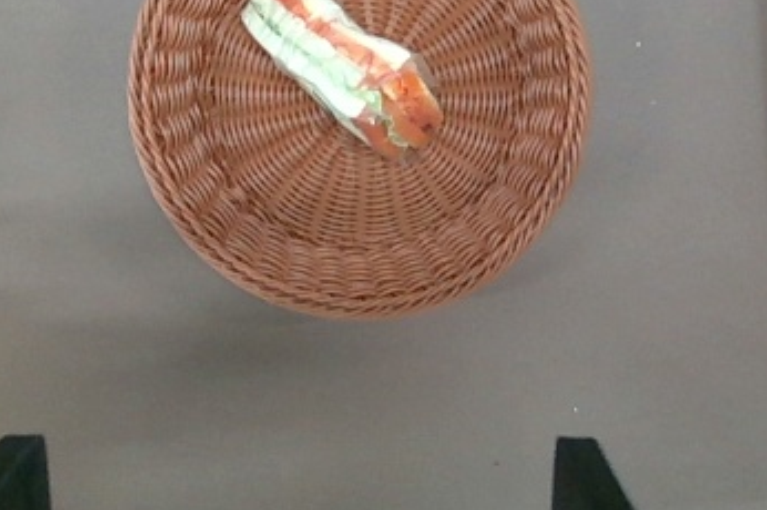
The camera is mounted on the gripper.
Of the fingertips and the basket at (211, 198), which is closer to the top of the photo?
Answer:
the basket at (211, 198)
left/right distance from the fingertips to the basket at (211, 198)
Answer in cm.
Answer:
left by 9.3 centimetres
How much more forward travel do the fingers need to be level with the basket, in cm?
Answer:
around 41.4 centimetres
